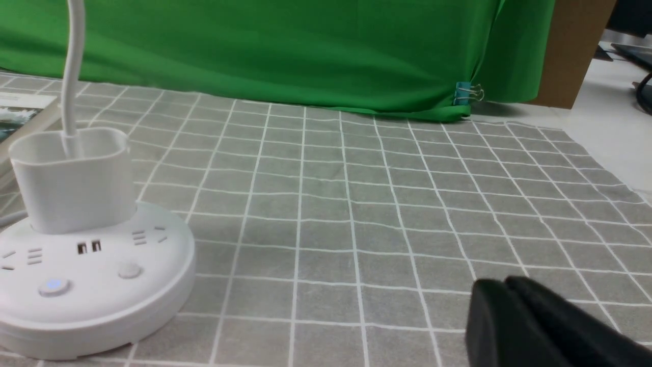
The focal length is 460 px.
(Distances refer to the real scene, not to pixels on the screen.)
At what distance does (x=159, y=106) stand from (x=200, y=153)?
0.14 m

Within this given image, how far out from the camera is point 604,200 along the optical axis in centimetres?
50.3

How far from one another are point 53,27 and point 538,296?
67.6 cm

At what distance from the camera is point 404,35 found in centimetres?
59.4

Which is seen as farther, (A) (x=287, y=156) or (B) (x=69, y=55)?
(A) (x=287, y=156)

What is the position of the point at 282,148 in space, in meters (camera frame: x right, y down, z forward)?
(-0.059, -0.050, 0.521)

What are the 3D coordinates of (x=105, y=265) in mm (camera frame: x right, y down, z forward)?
(-148, 47, 298)

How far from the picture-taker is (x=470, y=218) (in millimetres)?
442

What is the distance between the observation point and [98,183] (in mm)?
311

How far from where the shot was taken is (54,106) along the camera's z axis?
1.523ft

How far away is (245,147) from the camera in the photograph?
20.19 inches

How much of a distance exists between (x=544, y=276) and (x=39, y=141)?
0.39m

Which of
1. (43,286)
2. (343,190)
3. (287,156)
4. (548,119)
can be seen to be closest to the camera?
(43,286)

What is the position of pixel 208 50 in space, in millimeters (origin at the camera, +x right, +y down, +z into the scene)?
(-166, -184, 606)

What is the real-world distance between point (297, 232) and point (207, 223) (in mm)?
76

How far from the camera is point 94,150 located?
32.2cm

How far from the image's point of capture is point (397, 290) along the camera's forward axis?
13.67 inches

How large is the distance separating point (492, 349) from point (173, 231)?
0.29 m

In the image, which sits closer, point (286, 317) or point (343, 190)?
point (286, 317)

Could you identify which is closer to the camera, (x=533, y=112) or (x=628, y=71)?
(x=533, y=112)

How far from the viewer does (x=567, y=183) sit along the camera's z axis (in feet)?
1.72

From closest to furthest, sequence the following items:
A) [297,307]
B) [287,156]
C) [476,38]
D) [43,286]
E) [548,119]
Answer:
1. [43,286]
2. [297,307]
3. [287,156]
4. [476,38]
5. [548,119]

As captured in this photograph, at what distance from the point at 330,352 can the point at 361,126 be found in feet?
1.19
